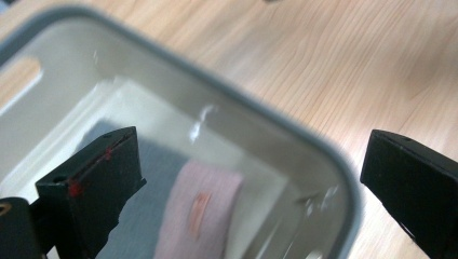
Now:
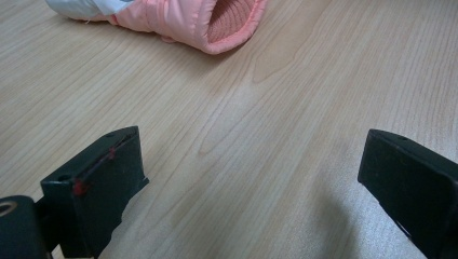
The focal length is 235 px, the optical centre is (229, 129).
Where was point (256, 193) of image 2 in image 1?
hidden
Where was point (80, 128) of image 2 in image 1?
[307, 114]
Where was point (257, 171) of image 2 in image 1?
hidden
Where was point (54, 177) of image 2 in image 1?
on the gripper
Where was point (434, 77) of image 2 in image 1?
out of view
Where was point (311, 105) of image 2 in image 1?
[448, 113]
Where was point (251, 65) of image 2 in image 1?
[405, 80]
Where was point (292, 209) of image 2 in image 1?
hidden
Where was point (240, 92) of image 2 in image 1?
[403, 100]
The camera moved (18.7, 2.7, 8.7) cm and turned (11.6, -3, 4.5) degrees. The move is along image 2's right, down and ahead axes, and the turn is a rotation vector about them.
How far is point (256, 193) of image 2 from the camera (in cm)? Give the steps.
Same point in image 1: hidden, so can't triangulate
Depth ~ 11.4 cm
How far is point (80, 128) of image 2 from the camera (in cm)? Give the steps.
Same point in image 1: (307, 114)
Lens distortion: small
Corrected for the turn = (307, 114) rotated by (-11.6, 3, -4.5) degrees = (322, 155)
Shift in x = 322 - 80 = 242 px
Pixels from centre = 322 - 229 = 93 px
Depth = (focal length * move right - pixels from centre * move ahead) / shift = (235 * 18.7 - 93 * 8.7) / 242 = (4394.5 - 809.1) / 242 = 3585.4 / 242 = 14.8 cm
